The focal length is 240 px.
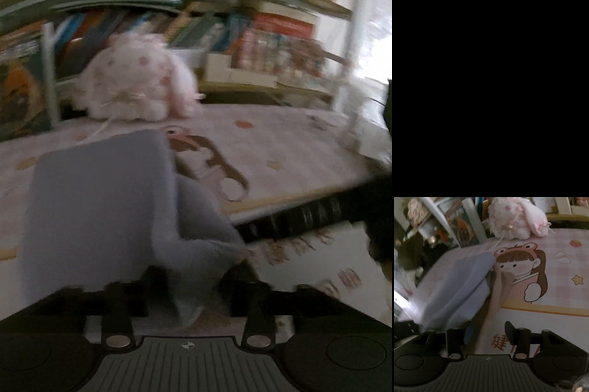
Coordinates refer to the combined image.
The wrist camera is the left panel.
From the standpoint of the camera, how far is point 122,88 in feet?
1.25

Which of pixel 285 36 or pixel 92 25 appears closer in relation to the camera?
pixel 92 25

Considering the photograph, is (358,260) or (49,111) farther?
(49,111)

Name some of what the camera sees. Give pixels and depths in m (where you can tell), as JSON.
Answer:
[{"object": "grey-blue cloth", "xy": [98, 200]}, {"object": "cartoon-print table mat", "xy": [285, 151], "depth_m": 0.381}]

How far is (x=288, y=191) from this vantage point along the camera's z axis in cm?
30.7

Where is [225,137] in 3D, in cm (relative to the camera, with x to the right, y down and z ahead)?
(5.0, -10.0, 39.9)

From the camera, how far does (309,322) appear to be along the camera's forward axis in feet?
0.20

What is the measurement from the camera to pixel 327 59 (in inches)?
20.92

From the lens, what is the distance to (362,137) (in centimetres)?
38.1

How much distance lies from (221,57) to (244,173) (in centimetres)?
33.4

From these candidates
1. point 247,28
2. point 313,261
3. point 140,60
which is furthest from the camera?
point 247,28

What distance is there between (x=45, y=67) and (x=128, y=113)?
0.631 ft

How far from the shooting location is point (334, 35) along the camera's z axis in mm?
537

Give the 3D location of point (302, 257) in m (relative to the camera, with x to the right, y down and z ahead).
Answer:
(0.111, 0.063, 0.227)

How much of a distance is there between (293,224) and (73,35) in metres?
0.56

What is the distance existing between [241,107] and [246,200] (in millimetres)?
308

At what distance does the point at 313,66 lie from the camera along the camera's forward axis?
540 millimetres

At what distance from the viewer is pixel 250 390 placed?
38 mm
